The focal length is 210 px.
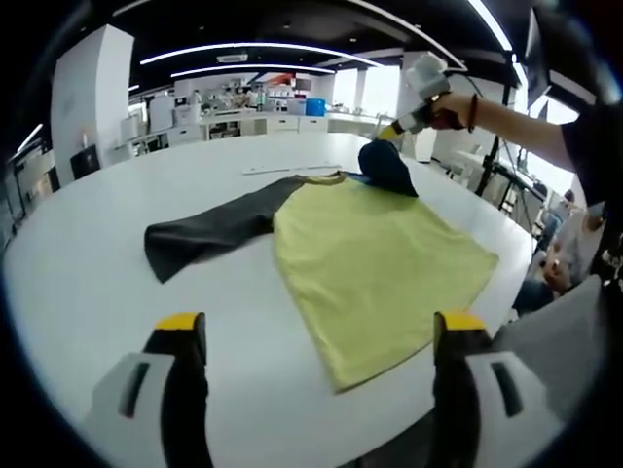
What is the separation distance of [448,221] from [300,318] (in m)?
0.377

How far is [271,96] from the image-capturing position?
15.613 ft

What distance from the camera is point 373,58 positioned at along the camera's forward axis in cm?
397.1

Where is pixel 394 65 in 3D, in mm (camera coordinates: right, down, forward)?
(1907, -4151, 3682)

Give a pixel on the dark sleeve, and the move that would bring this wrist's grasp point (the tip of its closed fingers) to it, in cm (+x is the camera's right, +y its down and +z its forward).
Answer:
(387, 166), offset (15.6, -19.5, 30.2)

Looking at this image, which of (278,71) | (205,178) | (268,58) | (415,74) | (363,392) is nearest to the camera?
(363,392)

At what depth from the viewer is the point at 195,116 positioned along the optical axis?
67.11 inches

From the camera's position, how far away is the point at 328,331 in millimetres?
184

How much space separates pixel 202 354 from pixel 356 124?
3.361 meters

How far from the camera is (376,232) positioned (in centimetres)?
33.1

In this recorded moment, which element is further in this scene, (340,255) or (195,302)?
(340,255)

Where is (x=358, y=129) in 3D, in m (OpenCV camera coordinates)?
(0.633, -1.620, 2.964)

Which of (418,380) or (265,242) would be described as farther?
(265,242)

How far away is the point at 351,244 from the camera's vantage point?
300 mm

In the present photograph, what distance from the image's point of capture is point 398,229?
343 mm

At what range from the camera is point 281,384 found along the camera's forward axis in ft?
0.447

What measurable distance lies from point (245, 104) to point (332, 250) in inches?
231.15

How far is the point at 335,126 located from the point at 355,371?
3.137 meters
